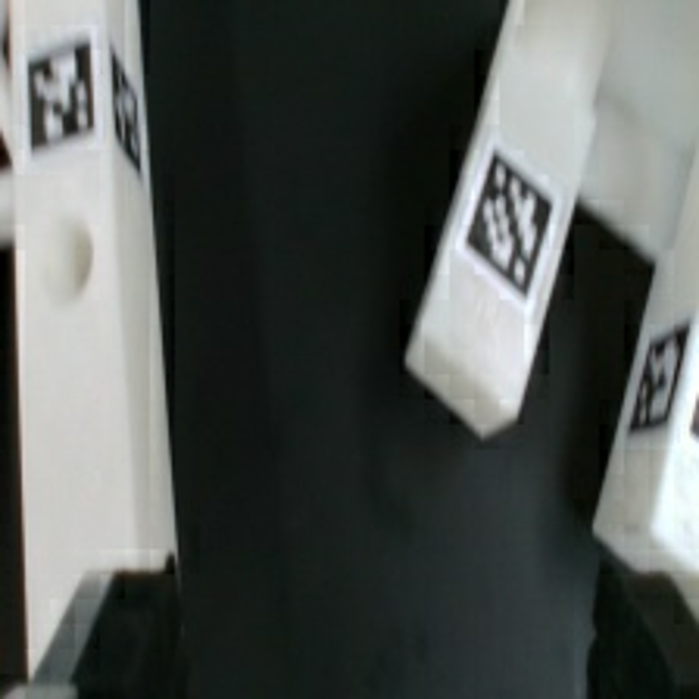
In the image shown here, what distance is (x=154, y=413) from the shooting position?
157 mm

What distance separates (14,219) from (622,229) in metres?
0.204

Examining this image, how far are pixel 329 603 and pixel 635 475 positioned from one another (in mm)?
95

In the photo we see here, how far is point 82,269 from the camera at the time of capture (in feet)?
0.486

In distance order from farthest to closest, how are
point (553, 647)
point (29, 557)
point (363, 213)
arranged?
point (363, 213) → point (553, 647) → point (29, 557)

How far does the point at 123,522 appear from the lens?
0.134 m

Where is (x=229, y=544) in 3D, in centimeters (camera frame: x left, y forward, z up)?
(4.1, 16.2, -3.7)

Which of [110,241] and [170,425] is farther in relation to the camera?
[170,425]

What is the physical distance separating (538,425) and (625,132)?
0.224 ft

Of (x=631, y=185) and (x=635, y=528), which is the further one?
(x=631, y=185)

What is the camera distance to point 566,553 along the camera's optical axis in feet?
0.525

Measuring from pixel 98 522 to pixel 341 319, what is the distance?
0.082 m

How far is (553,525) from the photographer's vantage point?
0.161 m

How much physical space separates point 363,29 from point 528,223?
0.262 ft

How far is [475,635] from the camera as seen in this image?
15.7 centimetres

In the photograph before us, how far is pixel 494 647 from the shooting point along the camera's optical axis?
157 mm

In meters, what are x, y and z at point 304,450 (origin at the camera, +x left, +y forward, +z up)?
(0.017, 0.166, -0.020)

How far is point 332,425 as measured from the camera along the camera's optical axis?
16.7 centimetres

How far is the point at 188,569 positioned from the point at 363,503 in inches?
2.29

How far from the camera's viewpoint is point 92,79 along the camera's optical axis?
0.497ft

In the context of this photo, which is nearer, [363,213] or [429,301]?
[429,301]

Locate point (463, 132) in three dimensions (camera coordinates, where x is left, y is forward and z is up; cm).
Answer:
(-4.0, 18.1, 4.4)

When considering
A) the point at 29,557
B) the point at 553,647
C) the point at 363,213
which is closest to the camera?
the point at 29,557
